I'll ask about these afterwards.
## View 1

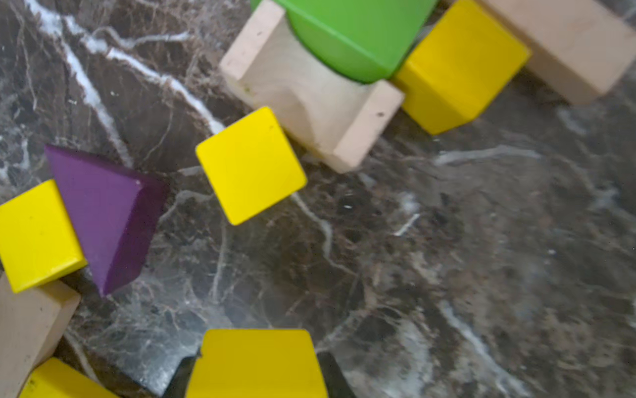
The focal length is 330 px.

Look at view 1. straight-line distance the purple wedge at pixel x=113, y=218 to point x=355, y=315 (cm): 10.4
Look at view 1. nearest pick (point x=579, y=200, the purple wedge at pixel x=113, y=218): purple wedge at pixel x=113, y=218
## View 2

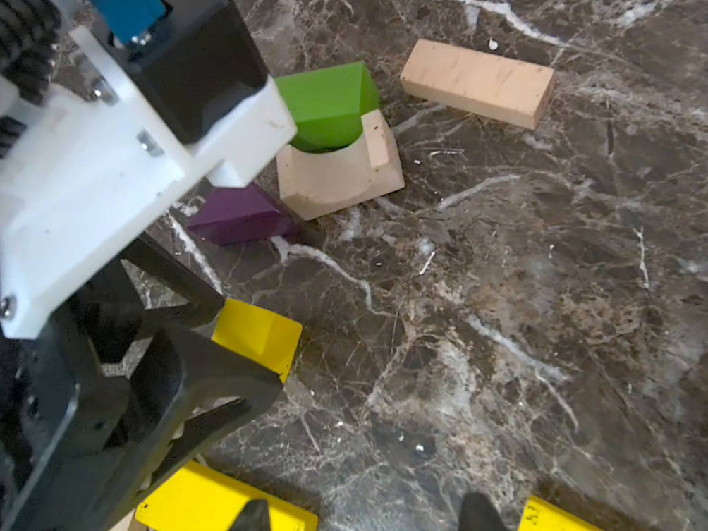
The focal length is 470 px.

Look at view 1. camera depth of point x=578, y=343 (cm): 15.9
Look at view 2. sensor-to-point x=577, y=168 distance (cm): 22.0
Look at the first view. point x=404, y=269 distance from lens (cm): 15.0
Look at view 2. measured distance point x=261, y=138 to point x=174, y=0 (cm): 3.9
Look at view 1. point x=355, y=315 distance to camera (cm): 14.8
